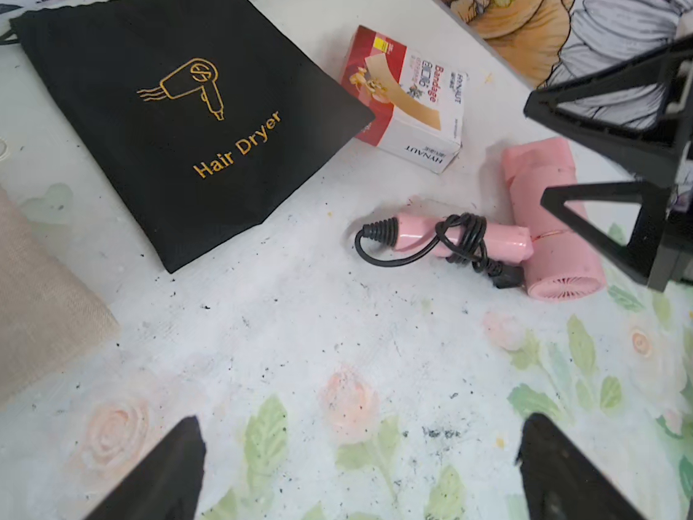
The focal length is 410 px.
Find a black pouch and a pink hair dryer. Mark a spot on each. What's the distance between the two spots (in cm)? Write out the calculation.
Black pouch: at (206, 115), depth ≈ 37.6 cm
Pink hair dryer: at (563, 267), depth ≈ 36.8 cm
Gap in the image plane ≈ 34.4 cm
Depth gap = 37.6 - 36.8 = 0.8 cm
Straight-line distance = √(gap in the image plane² + depth gap²) = √(34.4² + 0.8²) = 34.4 cm
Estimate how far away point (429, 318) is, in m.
0.363
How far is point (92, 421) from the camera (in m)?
0.253
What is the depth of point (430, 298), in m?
0.373
